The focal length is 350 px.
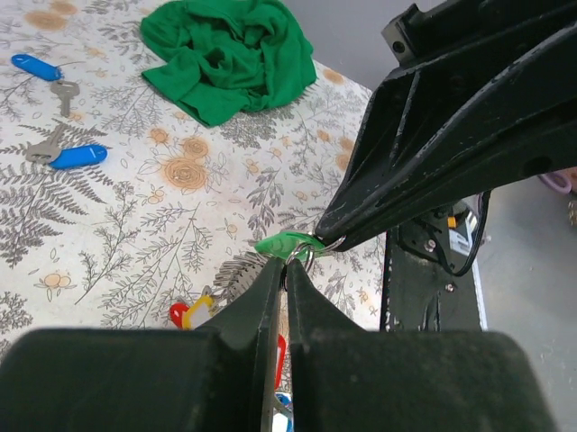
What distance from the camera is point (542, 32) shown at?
0.109 m

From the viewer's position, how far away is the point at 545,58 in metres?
0.098

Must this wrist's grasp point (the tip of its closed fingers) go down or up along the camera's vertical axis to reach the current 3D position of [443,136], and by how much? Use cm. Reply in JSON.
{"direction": "up", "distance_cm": 4.7}

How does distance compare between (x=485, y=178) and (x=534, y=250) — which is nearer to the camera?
(x=485, y=178)

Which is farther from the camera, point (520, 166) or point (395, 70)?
point (395, 70)

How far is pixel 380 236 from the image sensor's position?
413mm

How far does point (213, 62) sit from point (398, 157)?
0.380 meters

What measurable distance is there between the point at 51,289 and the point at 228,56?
1.047ft

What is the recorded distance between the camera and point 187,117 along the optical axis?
0.405 metres

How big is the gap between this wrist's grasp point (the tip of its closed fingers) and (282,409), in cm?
16.1

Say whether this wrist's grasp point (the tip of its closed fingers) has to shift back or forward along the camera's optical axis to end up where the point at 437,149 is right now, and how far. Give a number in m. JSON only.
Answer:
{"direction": "back", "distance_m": 0.031}

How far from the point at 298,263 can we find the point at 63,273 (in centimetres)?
21.0

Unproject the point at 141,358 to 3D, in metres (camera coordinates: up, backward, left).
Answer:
(-0.013, -0.032, 0.014)

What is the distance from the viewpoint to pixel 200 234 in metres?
0.320

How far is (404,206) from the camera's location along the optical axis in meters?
0.129

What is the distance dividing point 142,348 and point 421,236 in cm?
43.3

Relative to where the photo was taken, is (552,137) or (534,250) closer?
(552,137)

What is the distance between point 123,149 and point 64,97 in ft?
0.281

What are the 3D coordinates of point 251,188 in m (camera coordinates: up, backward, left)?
(0.034, -0.378, 0.042)

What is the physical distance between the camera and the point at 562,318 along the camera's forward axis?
0.449 metres

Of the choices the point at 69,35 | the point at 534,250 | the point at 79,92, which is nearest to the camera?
the point at 79,92

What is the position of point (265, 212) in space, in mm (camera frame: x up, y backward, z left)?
(8, -366, 26)

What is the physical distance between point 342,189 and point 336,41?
1.899ft

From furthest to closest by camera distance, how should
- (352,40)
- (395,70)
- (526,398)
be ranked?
(352,40), (395,70), (526,398)

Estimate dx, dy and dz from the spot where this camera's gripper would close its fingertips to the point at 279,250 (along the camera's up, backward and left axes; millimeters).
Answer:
(5, -10, 1)

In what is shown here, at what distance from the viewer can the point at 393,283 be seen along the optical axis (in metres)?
0.374

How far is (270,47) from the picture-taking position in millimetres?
492
